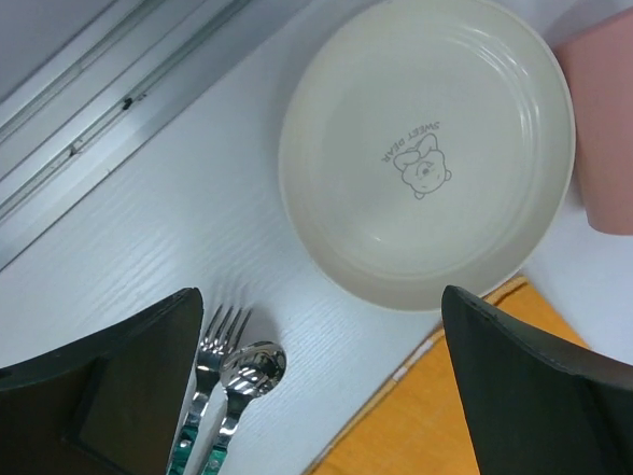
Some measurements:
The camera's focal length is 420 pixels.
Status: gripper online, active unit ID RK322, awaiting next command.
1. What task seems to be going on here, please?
Possibly setting or clearing a table
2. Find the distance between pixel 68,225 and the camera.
The estimated depth of pixel 68,225 from the camera is 25.4 cm.
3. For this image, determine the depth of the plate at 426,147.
From the viewpoint of this photo, the plate at 426,147 is 28.7 cm away.
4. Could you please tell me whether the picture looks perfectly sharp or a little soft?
A little soft
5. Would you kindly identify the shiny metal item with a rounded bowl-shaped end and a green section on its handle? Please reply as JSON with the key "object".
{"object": "spoon"}
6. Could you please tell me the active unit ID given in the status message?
RK322
